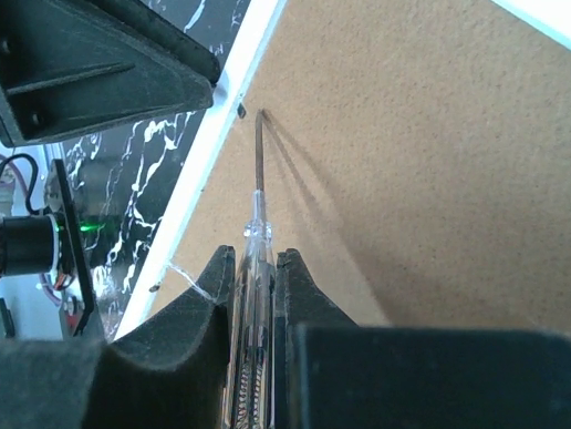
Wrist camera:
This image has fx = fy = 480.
Of the two, the surface at (522, 257) and the surface at (29, 313), which is closest to the camera? Answer: the surface at (522, 257)
Of the two, the surface at (133, 181) and the surface at (515, 122), which is closest to the camera? Answer: the surface at (515, 122)
Of the two, the surface at (33, 24) and the surface at (380, 121), which is closest to the camera? Answer: the surface at (380, 121)
From where this photo was taken, how far away is the surface at (423, 254) (mm)? Answer: 143 millimetres
Straight-line distance, the surface at (522, 257) to the surface at (133, 181) (mm)? Answer: 310 millimetres
